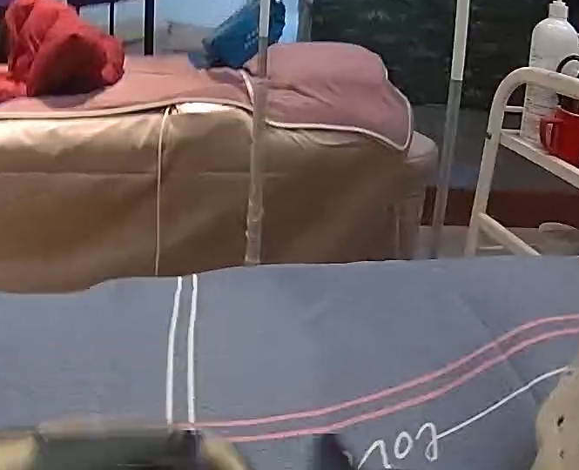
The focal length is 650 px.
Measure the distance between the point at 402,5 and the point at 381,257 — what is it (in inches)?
90.79

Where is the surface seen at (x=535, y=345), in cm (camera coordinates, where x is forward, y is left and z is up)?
(36.0, -14.6, -6.3)

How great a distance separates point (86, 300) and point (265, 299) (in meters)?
0.139

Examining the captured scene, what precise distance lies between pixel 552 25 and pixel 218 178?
1.992 feet

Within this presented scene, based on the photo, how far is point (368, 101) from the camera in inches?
46.79

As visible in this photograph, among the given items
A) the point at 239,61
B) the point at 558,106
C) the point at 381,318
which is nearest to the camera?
the point at 381,318

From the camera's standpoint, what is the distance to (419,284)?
450 mm

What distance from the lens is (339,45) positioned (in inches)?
54.21

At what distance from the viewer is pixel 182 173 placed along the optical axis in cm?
109.4

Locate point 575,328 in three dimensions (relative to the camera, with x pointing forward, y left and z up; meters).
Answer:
(0.366, -0.175, -0.054)

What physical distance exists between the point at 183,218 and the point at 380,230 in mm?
415

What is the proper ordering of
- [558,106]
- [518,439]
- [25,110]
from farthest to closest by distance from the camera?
[25,110]
[558,106]
[518,439]

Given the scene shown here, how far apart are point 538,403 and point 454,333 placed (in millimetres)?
84

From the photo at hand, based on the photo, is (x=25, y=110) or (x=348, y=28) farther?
(x=348, y=28)

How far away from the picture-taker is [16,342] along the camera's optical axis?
0.426 meters

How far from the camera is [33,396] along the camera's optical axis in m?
0.374

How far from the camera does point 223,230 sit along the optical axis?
3.749ft

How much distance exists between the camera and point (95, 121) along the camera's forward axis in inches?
42.04

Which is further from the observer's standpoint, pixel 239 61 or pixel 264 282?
pixel 239 61

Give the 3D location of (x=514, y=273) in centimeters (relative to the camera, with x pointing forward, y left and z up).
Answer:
(42.5, -15.4, -2.5)

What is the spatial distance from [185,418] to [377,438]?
0.368ft

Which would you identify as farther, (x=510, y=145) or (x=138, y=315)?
(x=510, y=145)

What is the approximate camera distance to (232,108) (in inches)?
43.30
